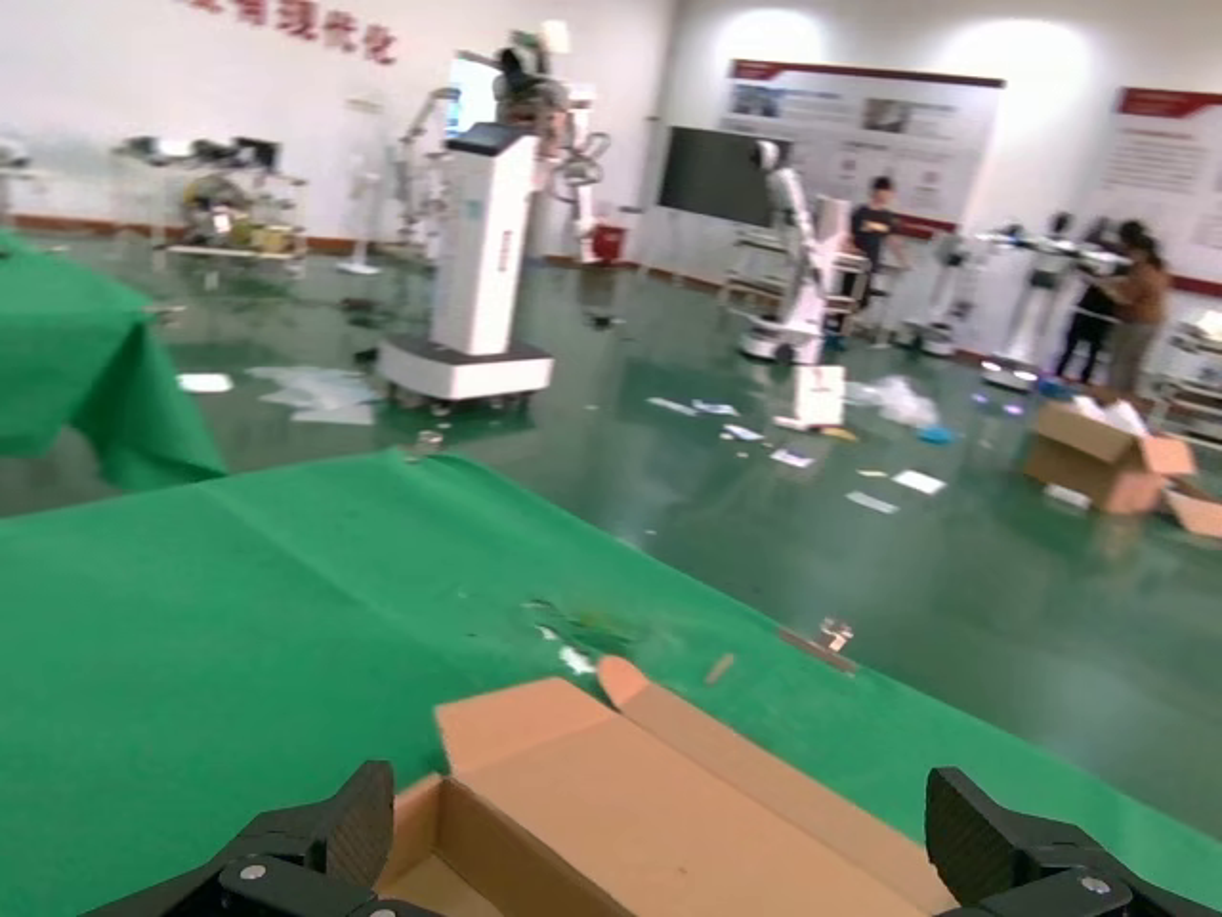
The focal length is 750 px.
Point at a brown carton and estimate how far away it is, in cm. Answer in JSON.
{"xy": [1121, 469], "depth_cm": 349.1}
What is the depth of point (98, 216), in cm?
497.0
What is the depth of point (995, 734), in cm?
60.9
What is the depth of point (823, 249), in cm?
500.1
